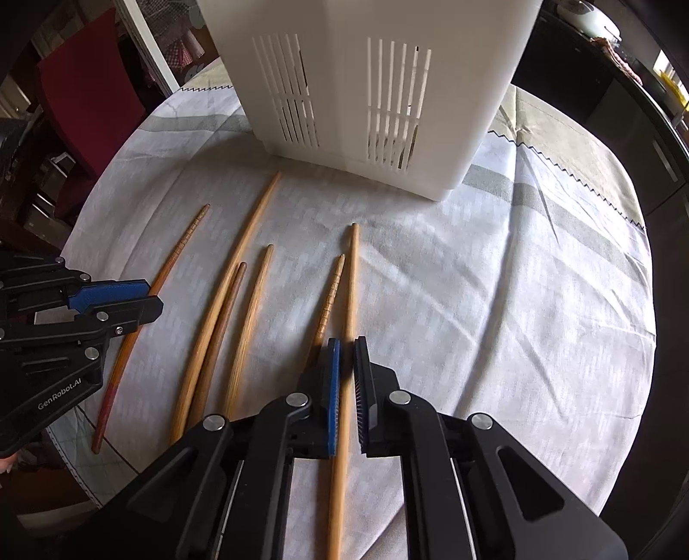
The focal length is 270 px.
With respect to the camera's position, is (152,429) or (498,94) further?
(152,429)

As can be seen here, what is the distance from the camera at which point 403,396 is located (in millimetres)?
80

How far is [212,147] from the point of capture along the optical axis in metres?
0.18

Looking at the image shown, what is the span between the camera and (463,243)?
0.462 feet

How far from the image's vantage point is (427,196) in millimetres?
148

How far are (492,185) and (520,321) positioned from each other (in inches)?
3.64

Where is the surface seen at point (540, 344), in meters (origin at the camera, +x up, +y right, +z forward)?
(-0.035, 0.115, 0.120)

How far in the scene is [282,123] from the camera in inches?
5.15

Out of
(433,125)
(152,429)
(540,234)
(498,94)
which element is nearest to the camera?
(498,94)

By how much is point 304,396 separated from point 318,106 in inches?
5.02

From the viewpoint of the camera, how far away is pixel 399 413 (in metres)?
0.07

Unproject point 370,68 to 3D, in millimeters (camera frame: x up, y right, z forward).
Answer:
(85, 11, 78)

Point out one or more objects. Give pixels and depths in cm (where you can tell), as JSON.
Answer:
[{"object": "ridged chopstick", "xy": [330, 297], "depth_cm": 13.5}, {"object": "dark cabinet", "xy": [625, 108]}, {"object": "plain light chopstick", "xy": [351, 280], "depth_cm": 13.7}]

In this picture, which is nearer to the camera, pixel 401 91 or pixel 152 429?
pixel 401 91

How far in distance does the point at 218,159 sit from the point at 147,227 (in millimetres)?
77

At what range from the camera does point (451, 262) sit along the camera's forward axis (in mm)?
138

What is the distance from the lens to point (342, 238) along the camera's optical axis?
0.478 ft

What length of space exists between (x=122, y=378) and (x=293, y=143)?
0.20 meters
